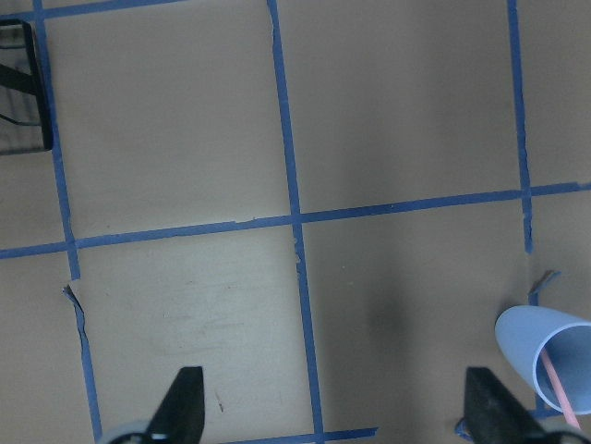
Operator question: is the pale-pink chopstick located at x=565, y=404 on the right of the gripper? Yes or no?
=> yes
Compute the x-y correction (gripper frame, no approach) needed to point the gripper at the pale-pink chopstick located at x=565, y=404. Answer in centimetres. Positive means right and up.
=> 20.9, -11.5
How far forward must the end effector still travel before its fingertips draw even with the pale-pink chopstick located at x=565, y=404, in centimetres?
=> 18.5
